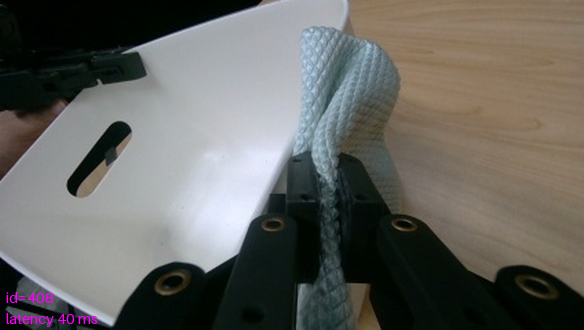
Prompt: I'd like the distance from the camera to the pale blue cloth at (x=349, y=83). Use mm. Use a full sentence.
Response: Measured from the camera, the pale blue cloth at (x=349, y=83) is 115mm away.

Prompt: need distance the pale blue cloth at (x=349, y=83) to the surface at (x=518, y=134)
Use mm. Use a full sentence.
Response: As the crow flies, the pale blue cloth at (x=349, y=83) to the surface at (x=518, y=134) is 180mm.

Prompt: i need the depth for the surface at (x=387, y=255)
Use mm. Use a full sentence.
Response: The surface at (x=387, y=255) appears at a camera distance of 64mm.

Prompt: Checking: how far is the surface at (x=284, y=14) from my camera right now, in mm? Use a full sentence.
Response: The distance between the lens and the surface at (x=284, y=14) is 210mm.

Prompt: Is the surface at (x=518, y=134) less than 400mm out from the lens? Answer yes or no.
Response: Yes

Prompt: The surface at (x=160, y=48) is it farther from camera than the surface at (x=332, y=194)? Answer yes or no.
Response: Yes

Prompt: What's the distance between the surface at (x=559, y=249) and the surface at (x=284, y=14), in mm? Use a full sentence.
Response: The real-world distance between the surface at (x=559, y=249) and the surface at (x=284, y=14) is approximately 226mm.

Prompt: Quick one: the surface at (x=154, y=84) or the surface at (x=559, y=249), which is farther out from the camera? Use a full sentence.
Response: When the surface at (x=559, y=249) and the surface at (x=154, y=84) are compared by camera distance, the farther is the surface at (x=154, y=84).

